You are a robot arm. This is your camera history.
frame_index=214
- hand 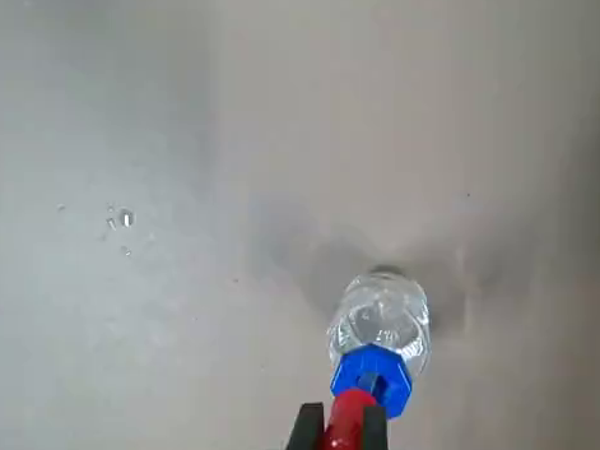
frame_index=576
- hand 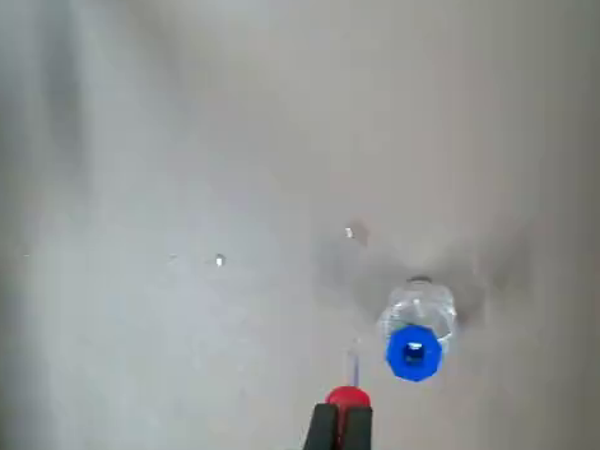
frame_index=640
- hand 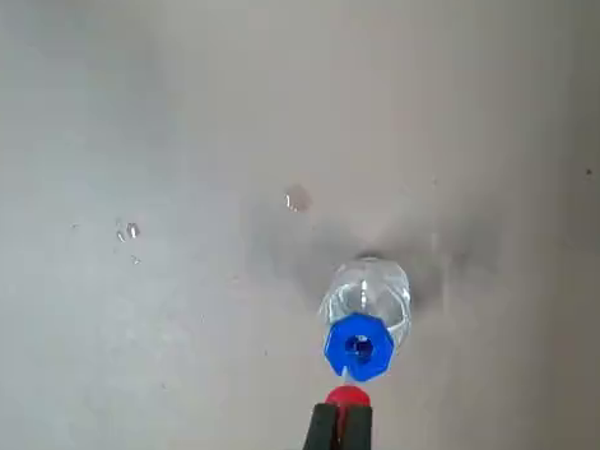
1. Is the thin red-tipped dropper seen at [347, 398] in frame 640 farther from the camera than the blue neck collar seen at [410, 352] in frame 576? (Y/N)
N
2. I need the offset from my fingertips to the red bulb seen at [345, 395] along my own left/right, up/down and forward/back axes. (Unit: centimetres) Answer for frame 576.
Right: 0.0 cm, up: 1.1 cm, forward: 0.1 cm
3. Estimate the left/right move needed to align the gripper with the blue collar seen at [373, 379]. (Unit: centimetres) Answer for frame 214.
Right: 0.9 cm
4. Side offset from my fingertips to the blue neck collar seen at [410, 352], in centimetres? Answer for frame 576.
Right: 3.3 cm
